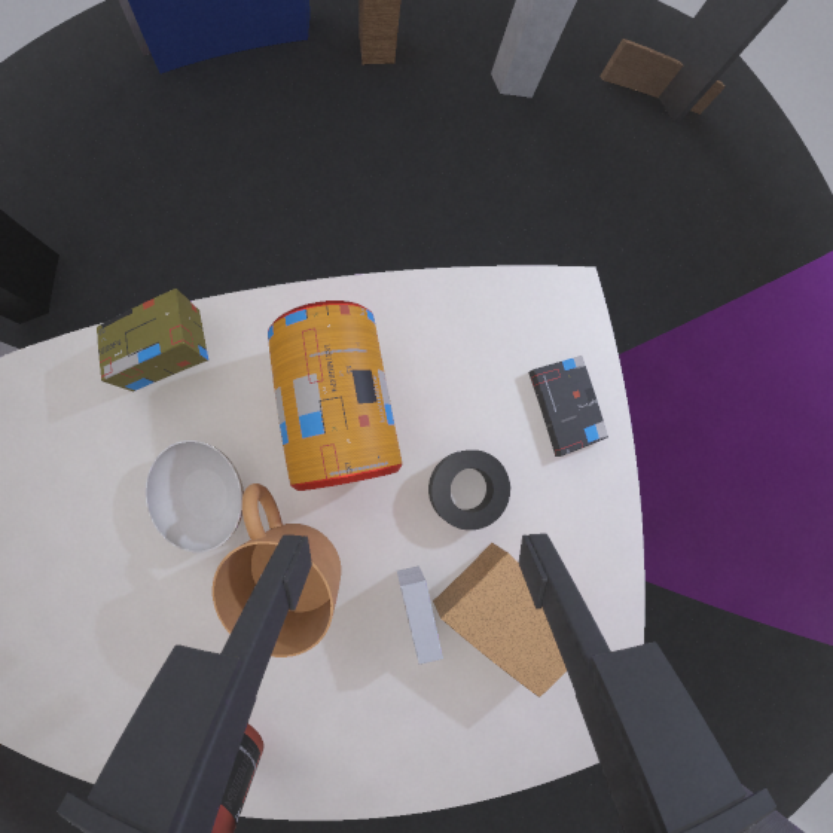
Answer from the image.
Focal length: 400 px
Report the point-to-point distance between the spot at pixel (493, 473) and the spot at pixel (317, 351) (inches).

6

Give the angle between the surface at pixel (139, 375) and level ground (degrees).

90

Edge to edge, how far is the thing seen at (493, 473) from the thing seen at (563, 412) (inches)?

2

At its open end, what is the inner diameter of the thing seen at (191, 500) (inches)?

3

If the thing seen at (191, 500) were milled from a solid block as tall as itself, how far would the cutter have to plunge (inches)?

1

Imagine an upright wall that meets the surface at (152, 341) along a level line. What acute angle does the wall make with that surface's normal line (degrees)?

0

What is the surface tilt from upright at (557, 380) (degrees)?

90

